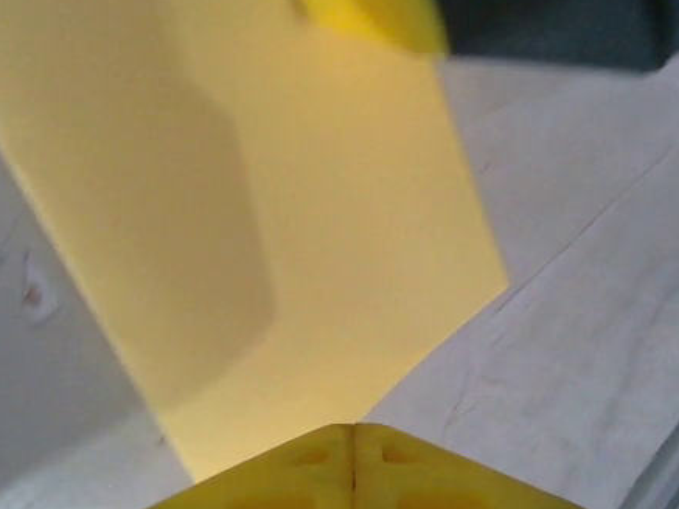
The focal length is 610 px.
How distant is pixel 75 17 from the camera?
10.4 cm

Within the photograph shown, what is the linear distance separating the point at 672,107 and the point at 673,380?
9.8 cm

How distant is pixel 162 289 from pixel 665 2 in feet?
0.326

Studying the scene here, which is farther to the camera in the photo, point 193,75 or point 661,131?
point 661,131

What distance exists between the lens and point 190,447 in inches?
4.80

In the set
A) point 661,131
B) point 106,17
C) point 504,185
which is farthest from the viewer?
point 661,131

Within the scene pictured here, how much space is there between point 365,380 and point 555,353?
6.9 cm

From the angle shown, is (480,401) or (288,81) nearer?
(288,81)

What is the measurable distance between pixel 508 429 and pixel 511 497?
0.359 ft

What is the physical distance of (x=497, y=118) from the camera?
161 millimetres

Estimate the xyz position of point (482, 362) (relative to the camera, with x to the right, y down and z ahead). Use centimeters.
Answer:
(3.8, 2.9, 16.5)

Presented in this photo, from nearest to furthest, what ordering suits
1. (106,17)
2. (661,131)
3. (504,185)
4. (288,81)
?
1. (106,17)
2. (288,81)
3. (504,185)
4. (661,131)

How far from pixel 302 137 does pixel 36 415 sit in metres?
0.073

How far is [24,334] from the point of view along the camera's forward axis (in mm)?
104

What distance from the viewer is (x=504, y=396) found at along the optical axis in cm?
17.0

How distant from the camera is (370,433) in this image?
8.6 cm

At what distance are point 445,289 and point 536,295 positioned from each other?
0.117 ft

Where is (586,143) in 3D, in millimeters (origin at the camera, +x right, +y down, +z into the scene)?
(75, -34, 182)

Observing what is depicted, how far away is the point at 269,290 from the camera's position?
0.129m

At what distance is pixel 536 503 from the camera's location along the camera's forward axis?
0.223 feet

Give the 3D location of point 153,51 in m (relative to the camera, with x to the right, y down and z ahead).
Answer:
(-0.034, -0.038, 0.112)

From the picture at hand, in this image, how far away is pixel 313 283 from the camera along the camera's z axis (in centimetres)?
13.4

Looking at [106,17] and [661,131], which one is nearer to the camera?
[106,17]
